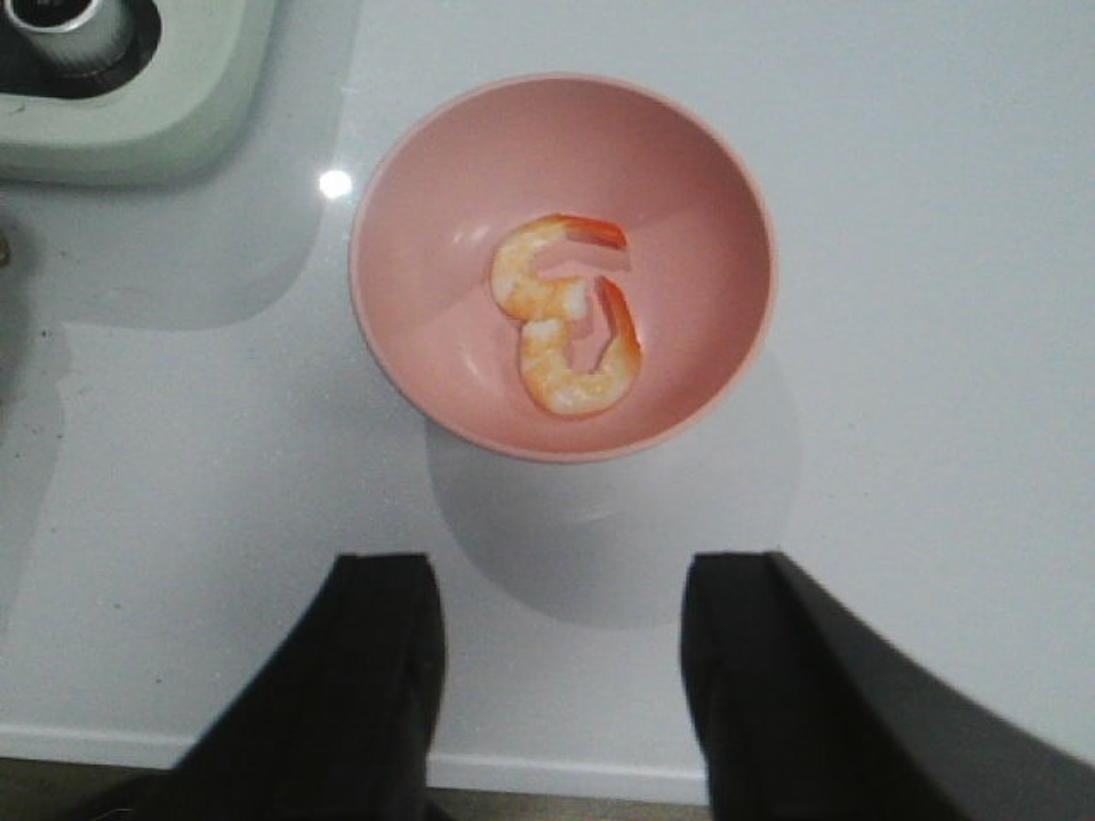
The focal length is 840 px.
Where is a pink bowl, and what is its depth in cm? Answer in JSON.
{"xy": [522, 149], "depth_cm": 30.4}
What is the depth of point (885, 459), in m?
0.31
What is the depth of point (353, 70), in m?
0.36
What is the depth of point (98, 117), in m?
0.28
